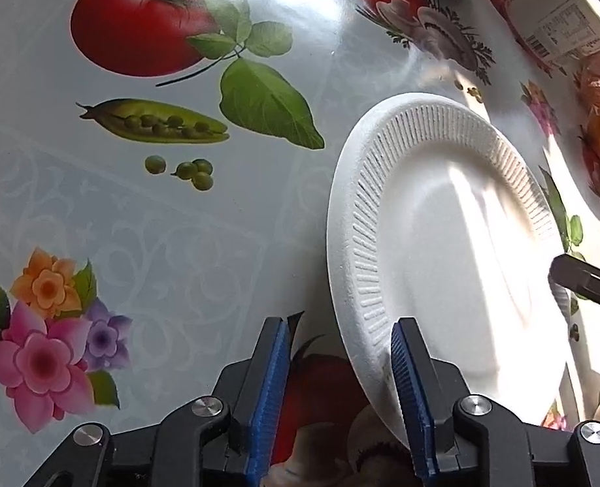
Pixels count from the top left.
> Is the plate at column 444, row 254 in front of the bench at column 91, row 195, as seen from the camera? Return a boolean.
false
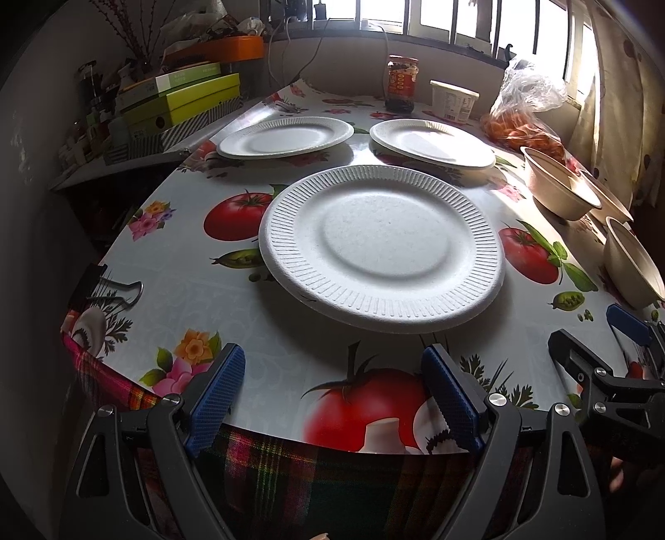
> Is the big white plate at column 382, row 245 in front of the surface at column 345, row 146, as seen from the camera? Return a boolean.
true
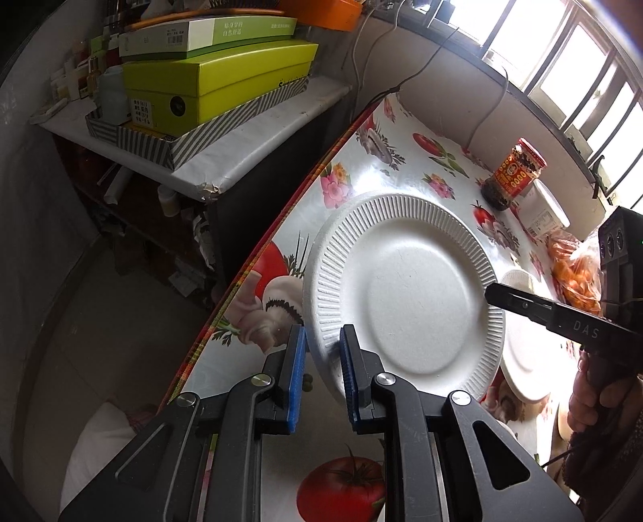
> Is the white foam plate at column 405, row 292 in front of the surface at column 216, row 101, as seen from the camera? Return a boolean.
true
